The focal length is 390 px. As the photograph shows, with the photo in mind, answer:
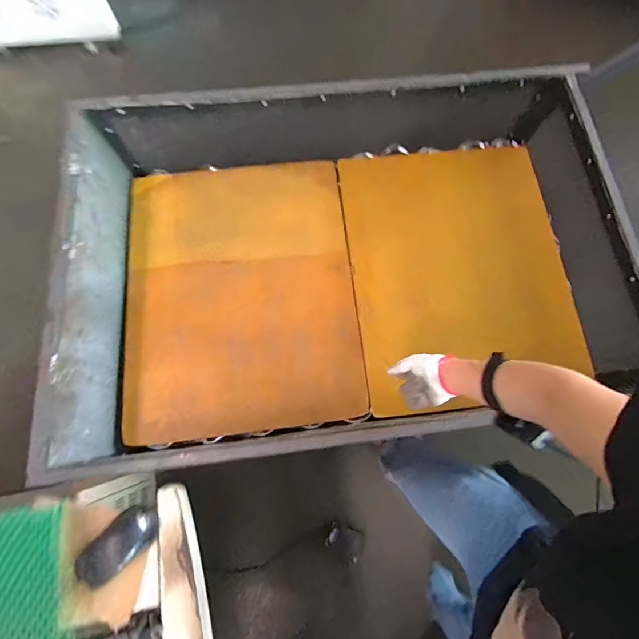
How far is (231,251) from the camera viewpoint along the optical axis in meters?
0.914

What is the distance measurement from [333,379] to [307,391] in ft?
0.206

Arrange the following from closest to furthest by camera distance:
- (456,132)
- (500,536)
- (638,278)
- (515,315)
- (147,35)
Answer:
(500,536)
(638,278)
(515,315)
(456,132)
(147,35)

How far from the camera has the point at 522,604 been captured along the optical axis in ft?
0.931

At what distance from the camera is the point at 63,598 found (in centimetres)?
53.9

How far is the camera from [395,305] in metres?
0.886

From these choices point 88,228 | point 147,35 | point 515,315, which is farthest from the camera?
point 147,35

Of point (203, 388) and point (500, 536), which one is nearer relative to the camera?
point (500, 536)

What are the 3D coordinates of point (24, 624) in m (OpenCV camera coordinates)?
(-0.362, 0.372, 0.523)

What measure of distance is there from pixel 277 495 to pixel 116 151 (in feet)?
3.356

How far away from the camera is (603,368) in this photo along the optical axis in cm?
81.8

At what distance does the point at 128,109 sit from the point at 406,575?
139.7cm

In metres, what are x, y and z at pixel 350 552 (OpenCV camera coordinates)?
(0.094, 0.669, 1.180)

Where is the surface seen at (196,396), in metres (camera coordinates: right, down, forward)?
(-0.266, 0.164, 0.875)

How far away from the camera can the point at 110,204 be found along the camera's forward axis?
880 millimetres

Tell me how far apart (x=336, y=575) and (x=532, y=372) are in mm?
1007

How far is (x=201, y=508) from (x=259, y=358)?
551 millimetres

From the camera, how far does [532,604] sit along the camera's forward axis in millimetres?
276

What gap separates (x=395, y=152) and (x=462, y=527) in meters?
0.841

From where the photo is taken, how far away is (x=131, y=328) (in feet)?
2.909

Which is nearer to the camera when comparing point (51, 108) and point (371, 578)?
point (371, 578)

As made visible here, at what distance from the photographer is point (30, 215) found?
157.5 centimetres

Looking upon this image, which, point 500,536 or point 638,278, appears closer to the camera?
point 500,536
